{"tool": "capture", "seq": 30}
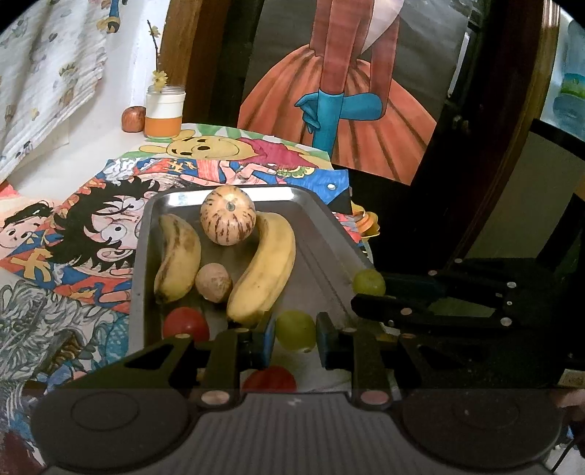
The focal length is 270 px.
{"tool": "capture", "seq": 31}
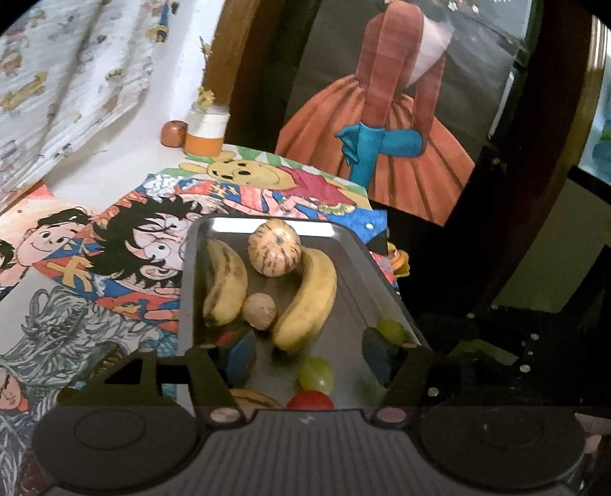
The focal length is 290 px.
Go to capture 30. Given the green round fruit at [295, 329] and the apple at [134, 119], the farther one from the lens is the apple.
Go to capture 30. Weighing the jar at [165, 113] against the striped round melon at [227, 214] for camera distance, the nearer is the striped round melon.
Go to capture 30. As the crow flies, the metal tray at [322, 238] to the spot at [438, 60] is 74.3 cm.
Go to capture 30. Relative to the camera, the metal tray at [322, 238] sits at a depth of 28.7 cm.
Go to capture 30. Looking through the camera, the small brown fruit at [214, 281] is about 18.6 cm away.
